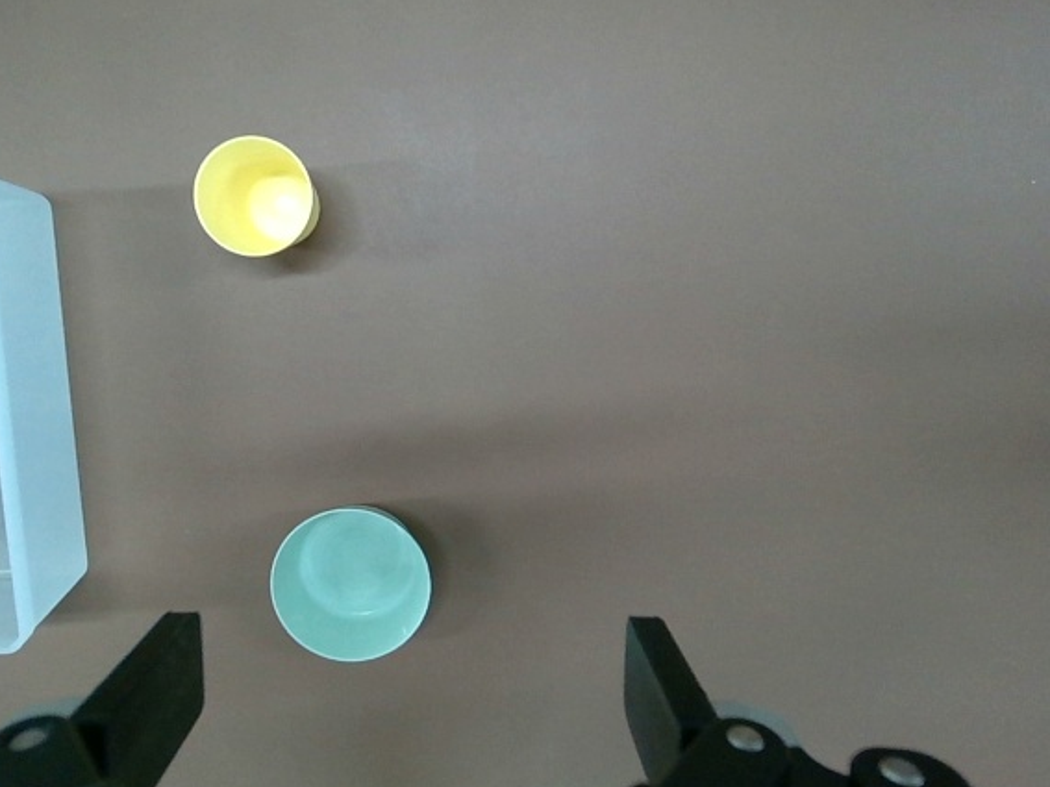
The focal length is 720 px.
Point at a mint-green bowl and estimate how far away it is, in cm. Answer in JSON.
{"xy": [352, 587], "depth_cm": 57.9}
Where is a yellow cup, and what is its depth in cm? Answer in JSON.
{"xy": [258, 208], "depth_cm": 53.9}
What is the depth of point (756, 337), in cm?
55.8
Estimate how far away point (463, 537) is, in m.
0.575
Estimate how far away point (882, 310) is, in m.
0.557
